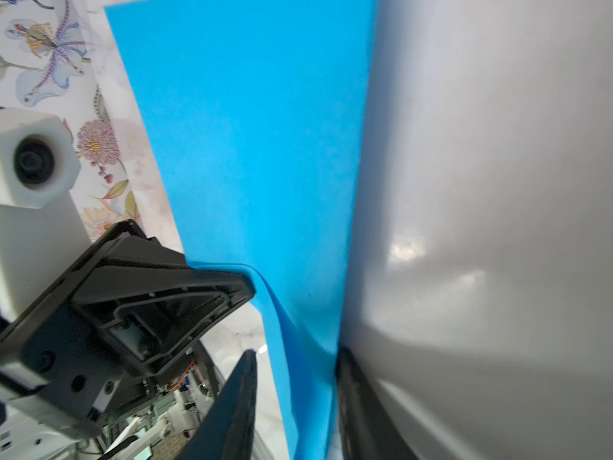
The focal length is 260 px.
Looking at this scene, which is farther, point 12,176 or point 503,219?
point 12,176

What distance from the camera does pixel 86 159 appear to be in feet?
1.760

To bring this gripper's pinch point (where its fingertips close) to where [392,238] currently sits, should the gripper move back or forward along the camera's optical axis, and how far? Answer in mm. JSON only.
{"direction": "back", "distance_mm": 32}

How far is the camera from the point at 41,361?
10.2 centimetres

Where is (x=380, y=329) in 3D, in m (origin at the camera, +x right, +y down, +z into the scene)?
(0.022, 0.027, 0.079)

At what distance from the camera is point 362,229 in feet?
0.231

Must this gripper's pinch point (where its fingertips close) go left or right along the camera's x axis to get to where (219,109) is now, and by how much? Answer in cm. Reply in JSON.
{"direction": "left", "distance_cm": 2.1}

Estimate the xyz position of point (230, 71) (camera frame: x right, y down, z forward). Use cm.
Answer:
(-2.1, -4.0, 6.6)

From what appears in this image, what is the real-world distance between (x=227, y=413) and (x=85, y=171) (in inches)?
27.04

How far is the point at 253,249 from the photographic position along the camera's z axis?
3.92 inches

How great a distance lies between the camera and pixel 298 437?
12.3 centimetres

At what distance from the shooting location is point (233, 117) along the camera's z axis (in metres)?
0.073

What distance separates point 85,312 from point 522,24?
166 mm

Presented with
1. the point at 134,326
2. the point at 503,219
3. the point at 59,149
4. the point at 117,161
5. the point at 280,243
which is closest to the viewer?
the point at 503,219

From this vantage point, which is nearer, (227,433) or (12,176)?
(227,433)

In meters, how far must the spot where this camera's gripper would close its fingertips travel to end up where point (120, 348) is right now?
0.098

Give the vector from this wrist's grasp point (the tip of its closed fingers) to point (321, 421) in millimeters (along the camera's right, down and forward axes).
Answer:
(11, 28, 13)

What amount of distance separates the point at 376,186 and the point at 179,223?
0.298ft

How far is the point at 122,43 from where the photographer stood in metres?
0.078

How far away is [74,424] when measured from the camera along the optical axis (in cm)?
11.9

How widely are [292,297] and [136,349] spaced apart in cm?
10.0

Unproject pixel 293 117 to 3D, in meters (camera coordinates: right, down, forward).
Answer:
(-0.003, -0.026, 0.062)

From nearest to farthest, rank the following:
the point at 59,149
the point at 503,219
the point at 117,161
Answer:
the point at 503,219
the point at 59,149
the point at 117,161

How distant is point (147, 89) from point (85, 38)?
558 millimetres

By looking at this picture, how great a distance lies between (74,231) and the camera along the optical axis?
5.31 inches

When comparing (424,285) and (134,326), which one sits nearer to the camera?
(424,285)
